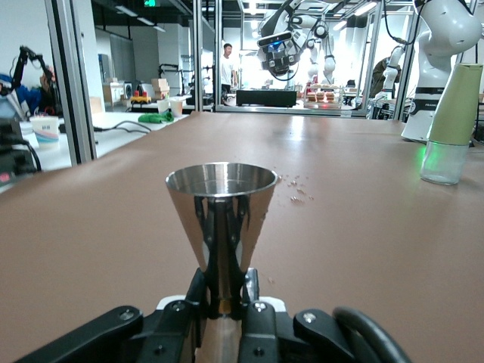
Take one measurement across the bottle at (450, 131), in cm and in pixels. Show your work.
Real size ≈ 23.1 cm
Edge pixels: (438, 183), (466, 63)
Size in pixels = √((466 - 438)² + (183 - 63)²) = 123 px
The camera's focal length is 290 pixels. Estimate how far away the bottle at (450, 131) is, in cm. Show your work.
Distance from the camera = focal length · real size / size in pixels = 290 · 23.1 / 123 = 54.5 cm
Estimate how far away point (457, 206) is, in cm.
49.3
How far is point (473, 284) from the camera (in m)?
0.299
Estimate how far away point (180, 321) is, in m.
0.110
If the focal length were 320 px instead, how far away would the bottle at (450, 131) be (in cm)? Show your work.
Distance from the camera = focal length · real size / size in pixels = 320 · 23.1 / 123 = 60.1 cm
